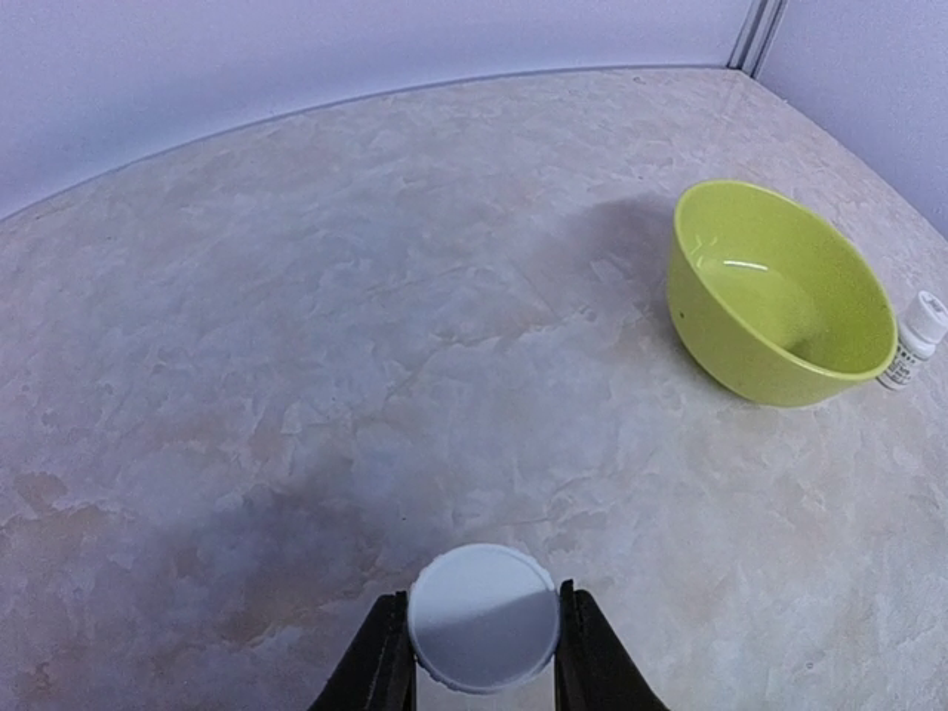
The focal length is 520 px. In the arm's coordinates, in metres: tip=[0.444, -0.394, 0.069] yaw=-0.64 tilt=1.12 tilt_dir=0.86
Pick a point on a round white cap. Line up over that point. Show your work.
Round white cap: at (485, 603)
Going straight down, the gripper lands at: (482, 615)
Error right in the picture ≈ -0.001 m
Error up in the picture ≈ 0.001 m
Picture right, in the arm's axes = (cos(yaw), sin(yaw)) = (cos(-0.64), sin(-0.64)) = (0.802, -0.597)
Picture up, in the arm's axes = (-sin(yaw), cos(yaw)) = (0.597, 0.802)
Move = error right × picture right + error up × picture up = -0.001 × (0.802, -0.597) + 0.001 × (0.597, 0.802) = (0.000, 0.001) m
New position = tip + move = (0.444, -0.394) + (0.000, 0.001) = (0.444, -0.393) m
Distance to move = √(0.000² + 0.001²) = 0.001 m
Lined up before the move (within 0.02 m)? 0.001 < 0.02, so yes
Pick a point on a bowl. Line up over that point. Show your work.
Bowl: at (781, 311)
Going straight down, the gripper lands at: (482, 615)
Error right in the picture ≈ 0.158 m
Error up in the picture ≈ 0.136 m
Picture right, in the arm's axes = (cos(yaw), sin(yaw)) = (cos(-0.64), sin(-0.64)) = (0.802, -0.597)
Picture up, in the arm's axes = (-sin(yaw), cos(yaw)) = (0.597, 0.802)
Move = error right × picture right + error up × picture up = 0.158 × (0.802, -0.597) + 0.136 × (0.597, 0.802) = (0.208, 0.015) m
New position = tip + move = (0.444, -0.394) + (0.208, 0.015) = (0.652, -0.379) m
Distance to move = √(0.208² + 0.015²) = 0.209 m
Lined up before the move (within 0.02 m)? 0.209 ≥ 0.02, so no
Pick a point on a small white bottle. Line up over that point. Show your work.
Small white bottle: at (923, 325)
Going straight down, the gripper lands at: (482, 615)
Error right in the picture ≈ 0.227 m
Error up in the picture ≈ 0.109 m
Picture right, in the arm's axes = (cos(yaw), sin(yaw)) = (cos(-0.64), sin(-0.64)) = (0.802, -0.597)
Picture up, in the arm's axes = (-sin(yaw), cos(yaw)) = (0.597, 0.802)
Move = error right × picture right + error up × picture up = 0.227 × (0.802, -0.597) + 0.109 × (0.597, 0.802) = (0.247, -0.048) m
New position = tip + move = (0.444, -0.394) + (0.247, -0.048) = (0.691, -0.442) m
Distance to move = √(0.247² + (-0.048)²) = 0.252 m
Lined up before the move (within 0.02 m)? 0.252 ≥ 0.02, so no
